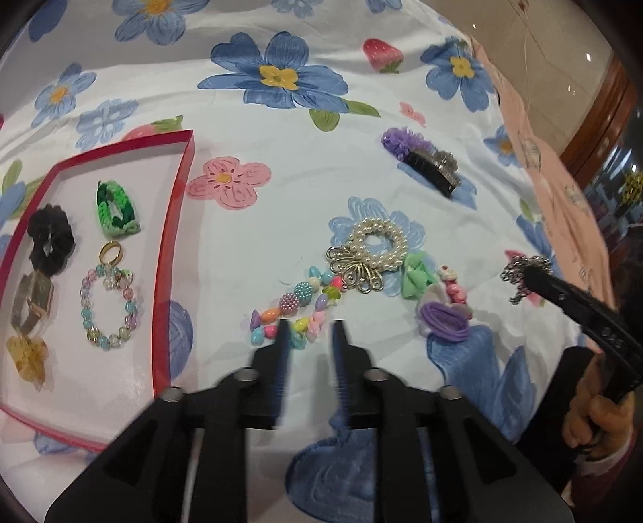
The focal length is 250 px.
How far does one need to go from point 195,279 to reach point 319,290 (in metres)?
0.090

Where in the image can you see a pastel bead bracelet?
(107, 309)

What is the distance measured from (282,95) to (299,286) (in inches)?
13.24

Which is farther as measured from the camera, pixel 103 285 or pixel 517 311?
pixel 517 311

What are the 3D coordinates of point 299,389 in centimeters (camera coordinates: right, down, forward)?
(-0.6, 7.4, 13.5)

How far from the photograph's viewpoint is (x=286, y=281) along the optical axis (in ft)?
0.582

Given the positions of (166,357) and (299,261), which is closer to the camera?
(166,357)

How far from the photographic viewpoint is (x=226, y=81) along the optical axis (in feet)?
1.042

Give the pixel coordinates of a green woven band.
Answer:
(114, 209)

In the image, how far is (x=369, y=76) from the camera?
17.51 inches

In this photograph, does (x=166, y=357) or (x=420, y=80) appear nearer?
(x=166, y=357)

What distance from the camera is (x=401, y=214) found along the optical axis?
0.251 metres

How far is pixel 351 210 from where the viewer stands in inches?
9.20

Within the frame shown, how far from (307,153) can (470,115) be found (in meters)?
0.551

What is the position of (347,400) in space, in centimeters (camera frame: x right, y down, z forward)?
(1.1, 4.2, 6.8)

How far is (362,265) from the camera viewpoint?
199mm

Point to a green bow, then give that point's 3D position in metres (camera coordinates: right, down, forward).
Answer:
(418,279), at (0.088, 0.012, 0.188)

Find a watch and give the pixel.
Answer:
(34, 305)

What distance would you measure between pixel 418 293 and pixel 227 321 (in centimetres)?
14.7

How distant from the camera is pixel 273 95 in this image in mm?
327

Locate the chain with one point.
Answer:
(522, 267)

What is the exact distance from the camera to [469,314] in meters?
0.175

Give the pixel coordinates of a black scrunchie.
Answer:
(50, 241)
